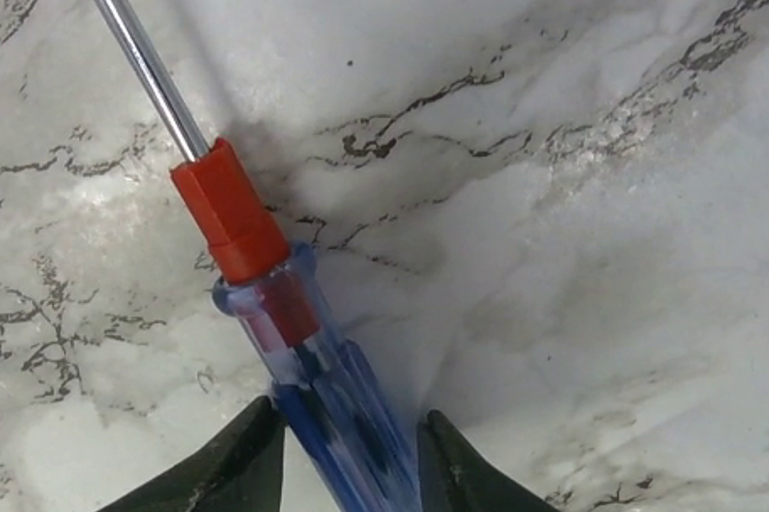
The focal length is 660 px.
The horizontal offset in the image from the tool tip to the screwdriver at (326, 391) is 4mm to the left.
